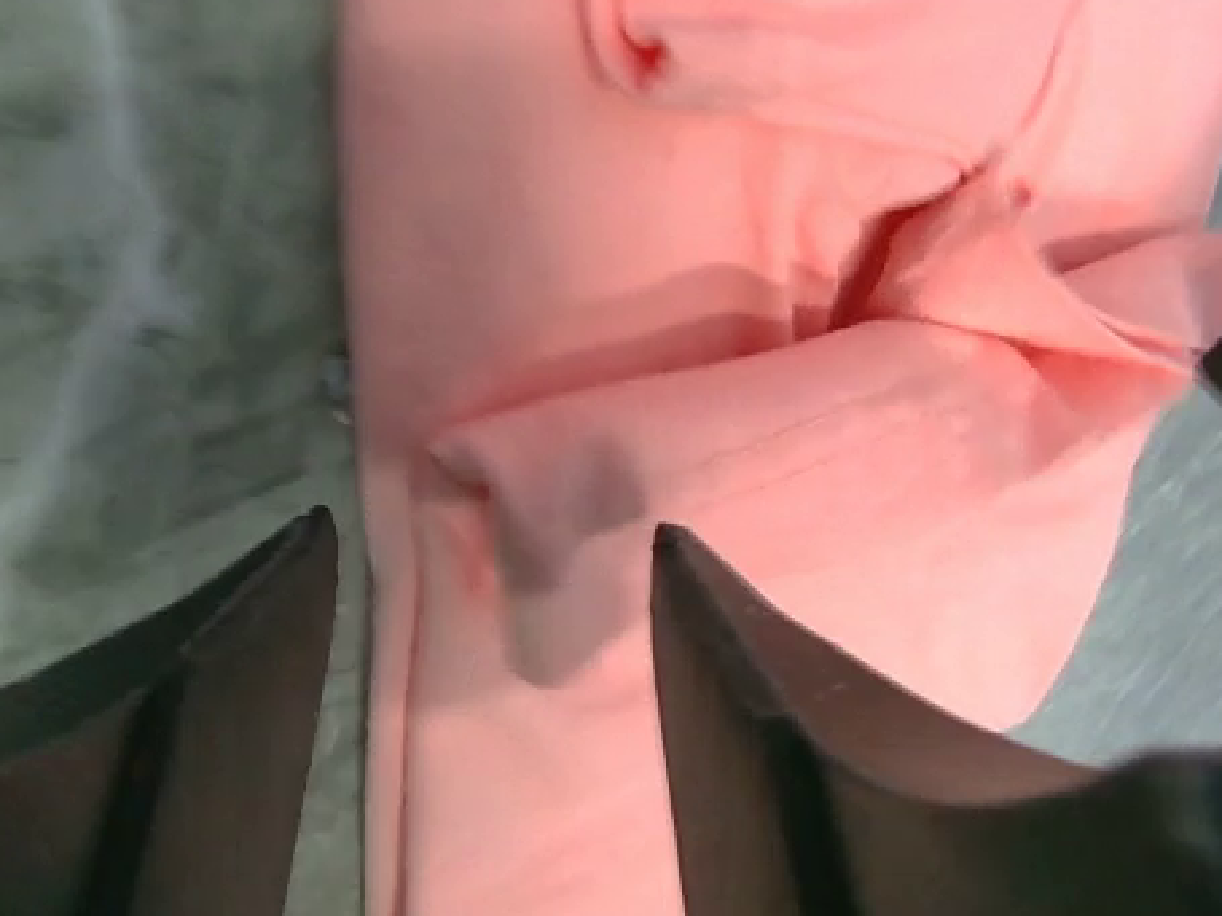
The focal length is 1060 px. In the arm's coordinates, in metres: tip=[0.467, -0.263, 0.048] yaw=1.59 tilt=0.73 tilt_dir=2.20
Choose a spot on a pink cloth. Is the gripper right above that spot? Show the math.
Pink cloth: pixel (790, 103)
Spot straight below the gripper: (447, 504)
Offset right in the picture ≈ 0.065 m
Offset up in the picture ≈ 0.052 m
Picture right, in the arm's axes = (cos(yaw), sin(yaw)) = (cos(1.59), sin(1.59)) = (-0.019, 1.000)
Picture up, in the arm's axes = (-sin(yaw), cos(yaw)) = (-1.000, -0.019)
Move = offset right × picture right + offset up × picture up = 0.065 × (-0.019, 1.000) + 0.052 × (-1.000, -0.019) = (-0.053, 0.064) m
Goal = tip + move = (0.467, -0.263) + (-0.053, 0.064) = (0.414, -0.199) m
Length of the move = √((-0.053)² + 0.064²) = 0.083 m
Lined up (within 0.02 m)? 0.083 ≥ 0.02, so no
